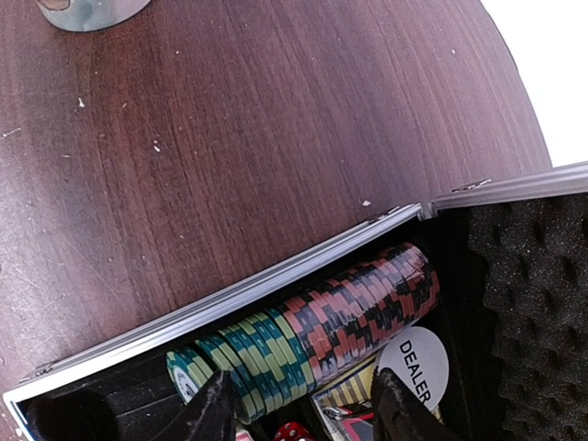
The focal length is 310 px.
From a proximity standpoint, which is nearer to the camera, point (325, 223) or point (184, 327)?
point (184, 327)

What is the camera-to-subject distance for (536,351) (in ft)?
0.371

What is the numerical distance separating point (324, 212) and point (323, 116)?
5.4cm

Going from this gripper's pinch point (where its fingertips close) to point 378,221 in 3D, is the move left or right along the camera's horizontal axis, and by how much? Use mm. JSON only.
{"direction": "right", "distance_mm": 35}

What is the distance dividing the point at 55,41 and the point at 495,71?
1.201ft

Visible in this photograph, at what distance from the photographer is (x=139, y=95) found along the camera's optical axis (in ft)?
0.429

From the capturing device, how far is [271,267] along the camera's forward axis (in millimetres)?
141

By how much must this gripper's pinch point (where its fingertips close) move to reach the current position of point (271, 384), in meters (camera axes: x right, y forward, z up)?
(-0.011, 0.005, -0.003)

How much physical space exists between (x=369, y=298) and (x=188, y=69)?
0.455ft

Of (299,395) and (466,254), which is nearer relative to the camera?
(299,395)

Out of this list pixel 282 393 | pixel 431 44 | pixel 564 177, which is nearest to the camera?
pixel 564 177

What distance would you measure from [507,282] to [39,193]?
224 millimetres

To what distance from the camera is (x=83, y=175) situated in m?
0.118

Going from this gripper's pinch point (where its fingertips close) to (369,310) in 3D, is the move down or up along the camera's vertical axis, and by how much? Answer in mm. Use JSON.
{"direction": "up", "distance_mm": 19}

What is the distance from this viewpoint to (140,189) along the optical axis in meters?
0.128

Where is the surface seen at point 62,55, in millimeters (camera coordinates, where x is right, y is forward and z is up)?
(-124, 115, 85)

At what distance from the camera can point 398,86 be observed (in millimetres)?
192

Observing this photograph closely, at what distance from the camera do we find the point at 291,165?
157mm

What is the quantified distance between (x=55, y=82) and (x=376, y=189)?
0.186 m

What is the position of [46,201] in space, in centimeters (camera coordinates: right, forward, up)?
(-11.5, 11.0, 0.8)

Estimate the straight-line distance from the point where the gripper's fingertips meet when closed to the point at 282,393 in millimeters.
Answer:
13

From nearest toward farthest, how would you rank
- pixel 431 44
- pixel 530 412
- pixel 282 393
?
pixel 282 393 < pixel 530 412 < pixel 431 44

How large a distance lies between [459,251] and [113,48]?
0.205m

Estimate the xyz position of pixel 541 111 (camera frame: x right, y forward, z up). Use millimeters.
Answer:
(291, 280, 128)

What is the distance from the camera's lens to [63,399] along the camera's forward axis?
0.279ft

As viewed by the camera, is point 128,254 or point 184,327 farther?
point 128,254

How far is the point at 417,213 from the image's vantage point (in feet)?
0.471
